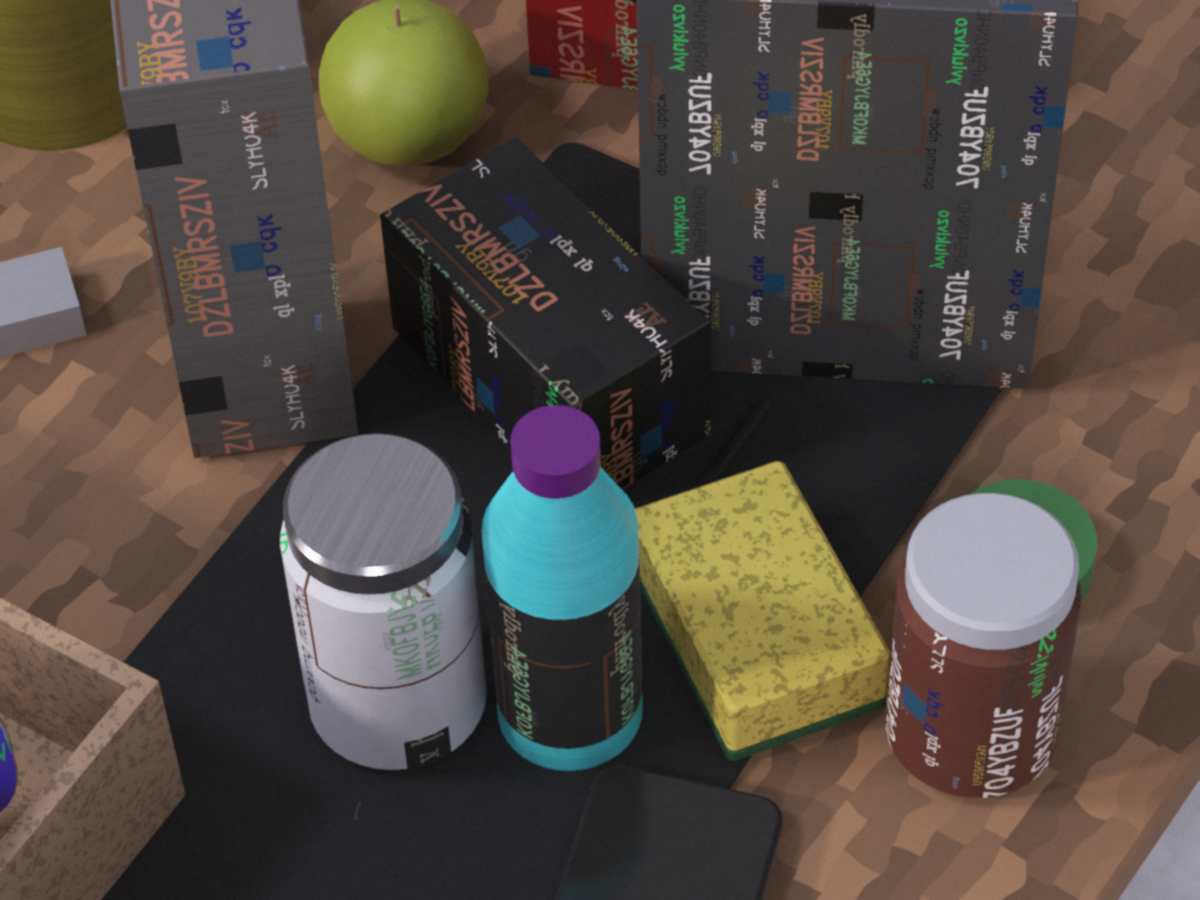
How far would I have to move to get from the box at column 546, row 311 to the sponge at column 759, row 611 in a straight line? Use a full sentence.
The distance of the box at column 546, row 311 from the sponge at column 759, row 611 is about 146mm.
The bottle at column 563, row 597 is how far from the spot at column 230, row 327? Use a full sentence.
The segment joining the spot at column 230, row 327 and the bottle at column 563, row 597 has a length of 203mm.
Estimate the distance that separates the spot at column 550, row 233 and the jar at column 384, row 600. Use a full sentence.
The distance of the spot at column 550, row 233 from the jar at column 384, row 600 is about 214mm.
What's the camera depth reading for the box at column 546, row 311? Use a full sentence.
The camera depth at the box at column 546, row 311 is 1216mm.
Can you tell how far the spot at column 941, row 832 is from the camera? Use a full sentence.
From where the picture was taken, the spot at column 941, row 832 is about 1154mm away.
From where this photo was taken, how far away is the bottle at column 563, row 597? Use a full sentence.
The depth of the bottle at column 563, row 597 is 1084mm.
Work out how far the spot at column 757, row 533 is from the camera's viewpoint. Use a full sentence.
The range from the camera to the spot at column 757, row 533 is 1192mm.
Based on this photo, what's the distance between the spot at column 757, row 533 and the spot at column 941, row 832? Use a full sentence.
As the crow flies, the spot at column 757, row 533 to the spot at column 941, row 832 is 132mm.
